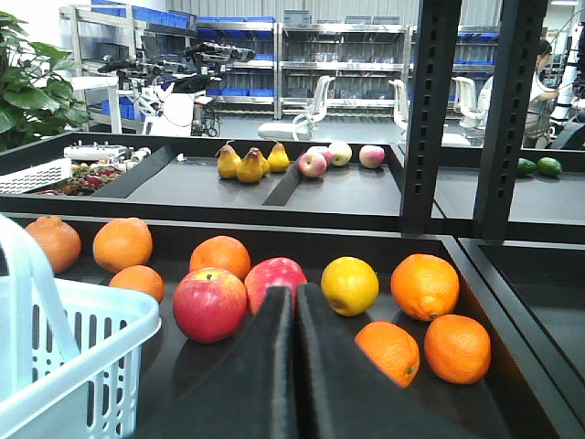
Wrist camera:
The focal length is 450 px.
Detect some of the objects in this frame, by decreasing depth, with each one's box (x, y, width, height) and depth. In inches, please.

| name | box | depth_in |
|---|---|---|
| red apple | [359, 145, 26, 24] | 57.3 |
| red apple | [307, 145, 26, 21] | 57.3 |
| yellow pear | [267, 142, 24, 31] | 55.8 |
| red apple | [298, 152, 29, 25] | 52.7 |
| yellow pear | [216, 143, 25, 35] | 52.1 |
| yellow pear | [236, 149, 27, 34] | 50.5 |
| orange fruit | [25, 216, 56, 57] | 29.3 |
| orange fruit | [93, 218, 60, 55] | 28.8 |
| orange fruit | [189, 235, 62, 46] | 27.0 |
| orange fruit | [109, 265, 56, 38] | 24.7 |
| orange fruit | [321, 256, 58, 60] | 24.6 |
| orange fruit | [390, 253, 70, 68] | 24.3 |
| red apple | [244, 257, 63, 58] | 23.7 |
| red apple | [173, 268, 75, 75] | 21.9 |
| orange fruit | [424, 315, 67, 69] | 19.7 |
| orange fruit | [355, 321, 65, 67] | 19.4 |
| white plastic basket | [0, 215, 160, 224] | 12.4 |

